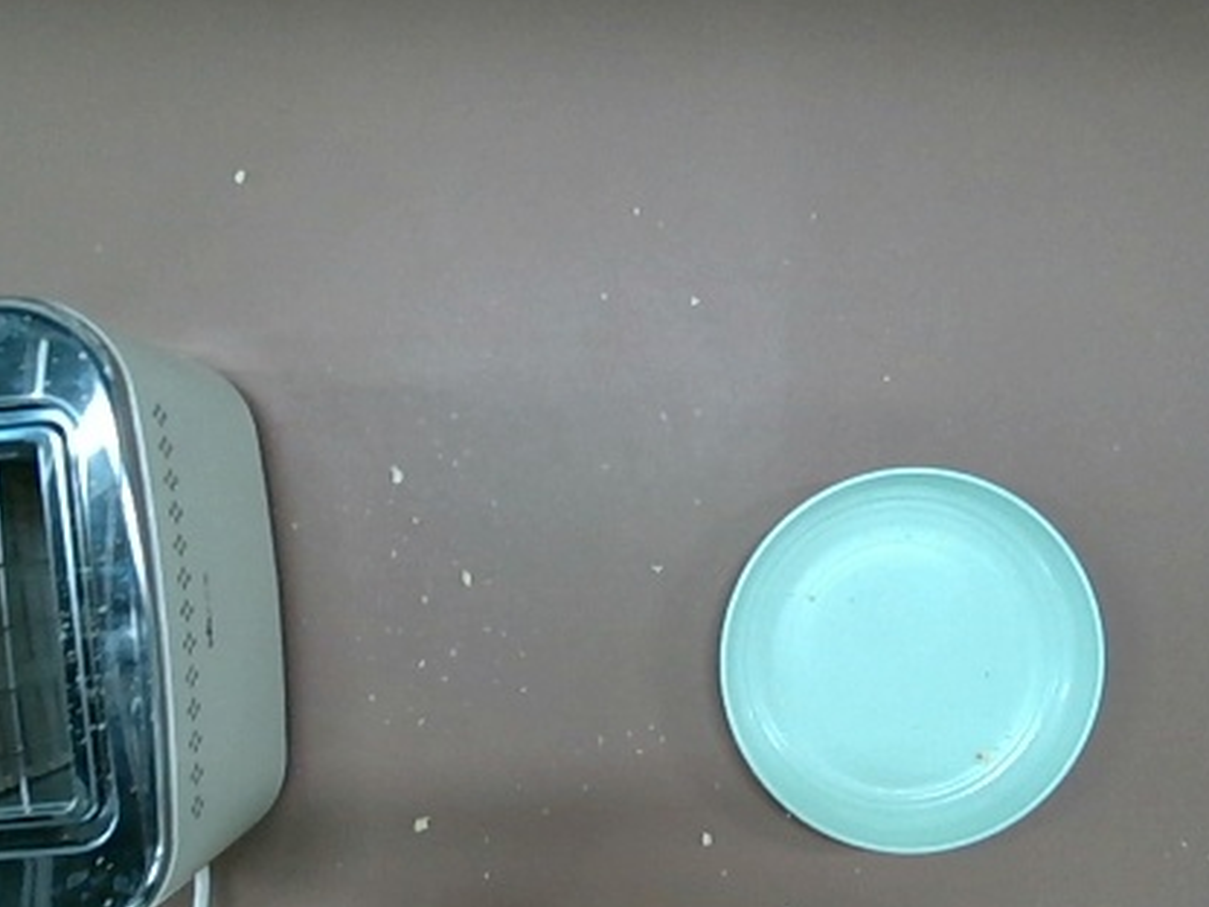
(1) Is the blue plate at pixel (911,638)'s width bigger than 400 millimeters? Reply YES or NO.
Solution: NO
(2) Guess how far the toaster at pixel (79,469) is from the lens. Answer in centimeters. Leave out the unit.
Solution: 41.1
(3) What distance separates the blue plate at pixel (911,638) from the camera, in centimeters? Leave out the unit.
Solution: 59.0
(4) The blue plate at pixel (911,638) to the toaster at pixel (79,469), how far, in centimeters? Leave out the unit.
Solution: 40.2
